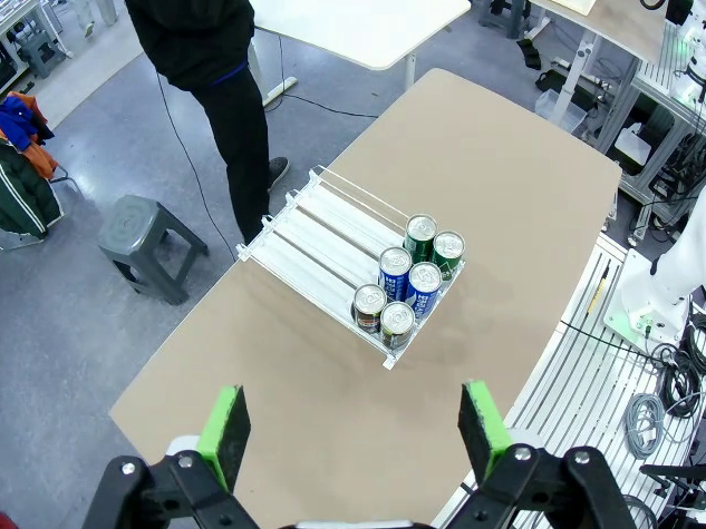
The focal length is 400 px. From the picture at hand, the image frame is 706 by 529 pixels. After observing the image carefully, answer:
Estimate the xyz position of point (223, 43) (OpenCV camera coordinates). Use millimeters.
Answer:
(-354, -604, 944)

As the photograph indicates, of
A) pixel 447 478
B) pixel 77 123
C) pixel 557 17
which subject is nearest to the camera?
pixel 447 478

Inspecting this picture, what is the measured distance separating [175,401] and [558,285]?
2.571 ft

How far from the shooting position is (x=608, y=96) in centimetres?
216.0

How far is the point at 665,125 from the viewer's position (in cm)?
166.0

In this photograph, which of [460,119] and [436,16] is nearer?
[460,119]

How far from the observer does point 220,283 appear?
779 millimetres

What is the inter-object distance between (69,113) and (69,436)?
8.103 feet

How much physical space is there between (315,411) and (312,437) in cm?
4.6

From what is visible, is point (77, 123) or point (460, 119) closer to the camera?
point (460, 119)

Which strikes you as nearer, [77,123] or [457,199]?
[457,199]

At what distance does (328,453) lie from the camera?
2.076ft

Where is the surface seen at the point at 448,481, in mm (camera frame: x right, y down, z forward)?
(163, 369, 599)

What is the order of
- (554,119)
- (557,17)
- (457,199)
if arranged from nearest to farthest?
(457,199), (554,119), (557,17)

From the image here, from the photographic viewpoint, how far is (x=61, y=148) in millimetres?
2295

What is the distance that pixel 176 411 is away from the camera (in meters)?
0.67

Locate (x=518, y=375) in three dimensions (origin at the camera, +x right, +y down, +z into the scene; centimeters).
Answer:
(30.1, 20.3, 67.0)

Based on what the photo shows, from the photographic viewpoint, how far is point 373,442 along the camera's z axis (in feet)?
2.09

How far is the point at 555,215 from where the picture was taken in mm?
807

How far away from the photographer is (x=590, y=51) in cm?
129.0

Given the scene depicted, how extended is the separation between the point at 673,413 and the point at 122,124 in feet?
10.37

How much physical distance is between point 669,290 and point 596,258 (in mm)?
244

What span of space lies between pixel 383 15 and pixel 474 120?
0.59 m
